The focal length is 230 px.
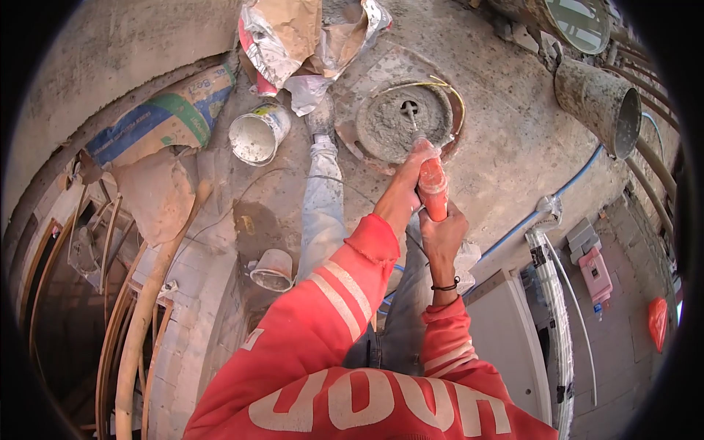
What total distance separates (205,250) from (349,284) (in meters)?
1.46

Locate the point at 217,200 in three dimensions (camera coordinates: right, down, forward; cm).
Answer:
(-65.2, -11.9, 99.6)

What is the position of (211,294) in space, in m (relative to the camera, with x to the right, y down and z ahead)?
(-0.863, 0.445, 1.191)

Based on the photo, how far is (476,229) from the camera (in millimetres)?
1161

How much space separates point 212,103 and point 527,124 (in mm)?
1208

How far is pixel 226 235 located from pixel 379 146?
1.09m

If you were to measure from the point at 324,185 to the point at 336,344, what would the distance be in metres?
0.50

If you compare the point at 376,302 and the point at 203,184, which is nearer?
the point at 376,302

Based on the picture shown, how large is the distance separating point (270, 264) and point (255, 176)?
574 mm

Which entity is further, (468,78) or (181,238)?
(181,238)

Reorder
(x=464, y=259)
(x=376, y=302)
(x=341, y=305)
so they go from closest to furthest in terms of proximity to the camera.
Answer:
(x=341, y=305)
(x=376, y=302)
(x=464, y=259)

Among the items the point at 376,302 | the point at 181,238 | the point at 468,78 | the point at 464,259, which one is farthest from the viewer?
the point at 464,259

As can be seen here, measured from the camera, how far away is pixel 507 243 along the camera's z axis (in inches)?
47.56

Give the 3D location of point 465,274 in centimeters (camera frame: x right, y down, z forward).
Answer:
(74.5, 32.2, 125.7)

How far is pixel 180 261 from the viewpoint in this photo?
127.5 centimetres

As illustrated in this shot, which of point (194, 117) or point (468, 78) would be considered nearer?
point (194, 117)

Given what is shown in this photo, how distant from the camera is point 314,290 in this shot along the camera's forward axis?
0.30 m

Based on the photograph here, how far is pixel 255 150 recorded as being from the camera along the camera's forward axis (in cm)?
75.9

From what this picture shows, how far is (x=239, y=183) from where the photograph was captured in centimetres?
102.9

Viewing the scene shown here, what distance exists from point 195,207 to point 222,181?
0.722 ft

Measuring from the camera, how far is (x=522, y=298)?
1.28m

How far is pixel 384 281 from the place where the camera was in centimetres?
33.3

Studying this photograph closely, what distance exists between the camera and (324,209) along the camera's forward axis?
65.1cm
